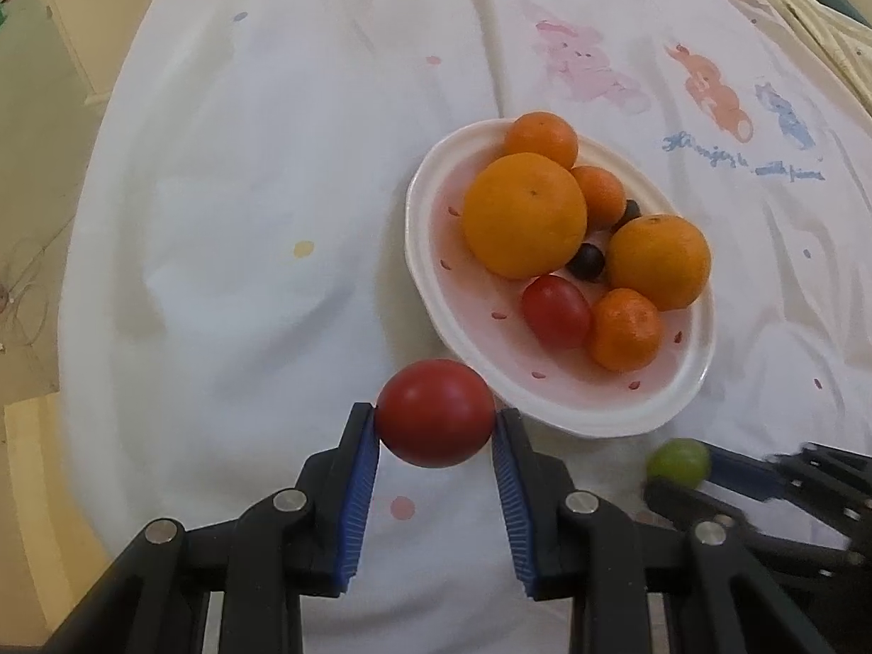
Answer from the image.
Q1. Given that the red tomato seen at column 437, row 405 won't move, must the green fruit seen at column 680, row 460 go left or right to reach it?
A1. left

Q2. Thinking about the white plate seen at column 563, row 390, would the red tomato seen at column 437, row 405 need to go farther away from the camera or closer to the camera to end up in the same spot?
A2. farther

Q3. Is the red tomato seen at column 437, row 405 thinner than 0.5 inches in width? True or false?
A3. false

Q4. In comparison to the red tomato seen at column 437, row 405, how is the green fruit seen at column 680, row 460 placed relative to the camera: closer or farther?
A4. farther

